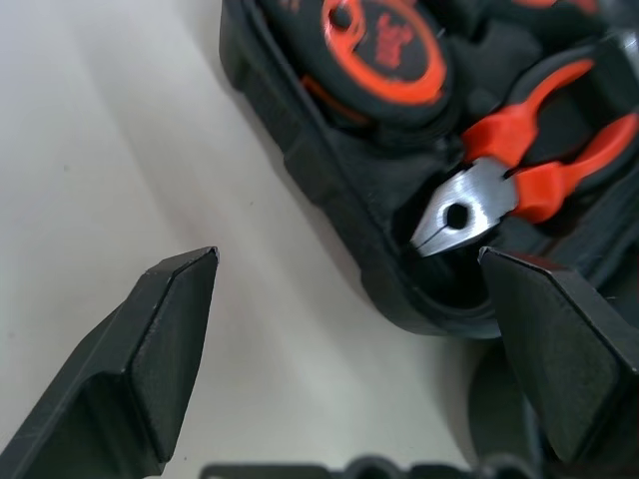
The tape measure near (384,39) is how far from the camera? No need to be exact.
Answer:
About 13 centimetres.
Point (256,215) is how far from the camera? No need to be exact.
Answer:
About 13 centimetres.
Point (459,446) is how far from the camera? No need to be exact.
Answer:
About 14 centimetres.
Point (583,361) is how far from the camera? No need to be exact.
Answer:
About 7 centimetres.
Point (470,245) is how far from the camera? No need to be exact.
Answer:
About 14 centimetres.
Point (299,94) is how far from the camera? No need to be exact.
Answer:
About 12 centimetres.
